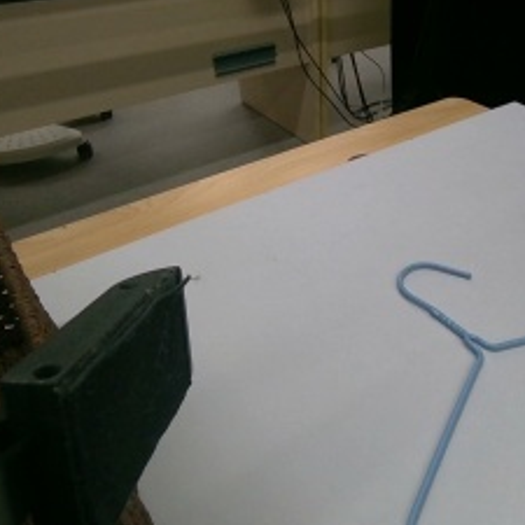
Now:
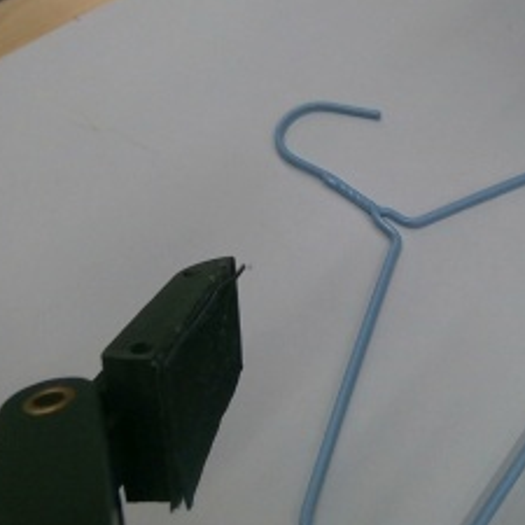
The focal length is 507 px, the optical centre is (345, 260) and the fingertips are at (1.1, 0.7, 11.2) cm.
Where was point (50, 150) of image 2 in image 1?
[245, 269]
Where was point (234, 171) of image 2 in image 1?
[368, 298]
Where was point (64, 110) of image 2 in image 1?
[256, 246]
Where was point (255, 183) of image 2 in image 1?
[382, 308]
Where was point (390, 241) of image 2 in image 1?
[476, 357]
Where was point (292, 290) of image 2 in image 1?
[405, 380]
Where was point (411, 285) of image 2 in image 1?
[490, 387]
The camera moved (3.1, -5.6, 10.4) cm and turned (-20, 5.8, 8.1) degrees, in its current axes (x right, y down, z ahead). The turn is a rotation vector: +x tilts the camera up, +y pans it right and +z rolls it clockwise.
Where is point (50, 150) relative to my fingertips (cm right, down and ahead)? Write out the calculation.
Same point in image 1: (245, 269)
Lens distortion: small
With the camera's turn undone = (245, 269) rotated by (20, -5.8, -8.1) degrees = (172, 103)
Parallax in x = 172 - 50 = 122 px
Pixels from centre = 172 - 345 = -173 px
Depth = (focal length × move right - pixels from centre × move ahead) / parallax = (507 × 3.1 - (-173) × 10.4) / 122 = (1571.7 - (-1799.2)) / 122 = 3370.9 / 122 = 27.6 cm
Right of the camera = (x - centre x) × depth / focal length = (50 - 345) × 27.6 / 507 = -16.1 cm
Down from the camera = (y - centre y) × depth / focal length = (150 - 260) × 27.6 / 507 = -6.0 cm
Offset = (right, down, depth) - fingertips = (-16.1, -6.0, 27.6) - (1.1, 0.7, 11.2) = (-17.2, -6.7, 16.4) cm
Between the fingers? no
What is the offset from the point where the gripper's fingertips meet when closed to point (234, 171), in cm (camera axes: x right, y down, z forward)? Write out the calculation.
Same point in image 1: (368, 298)
Lens distortion: small
With the camera's turn undone = (368, 298) rotated by (20, -5.8, -8.1) degrees = (309, 118)
Parallax in x = 309 - 234 = 75 px
Pixels from centre = 309 - 345 = -36 px
Depth = (focal length × move right - pixels from centre × move ahead) / parallax = (507 × 3.1 - (-36) × 10.4) / 75 = (1571.7 - (-374.4)) / 75 = 1946.1 / 75 = 25.9 cm
Right of the camera = (x - centre x) × depth / focal length = (234 - 345) × 25.9 / 507 = -5.7 cm
Down from the camera = (y - centre y) × depth / focal length = (171 - 260) × 25.9 / 507 = -4.5 cm
Offset = (right, down, depth) - fingertips = (-5.7, -4.5, 25.9) - (1.1, 0.7, 11.2) = (-6.8, -5.2, 14.7) cm
Between the fingers? no
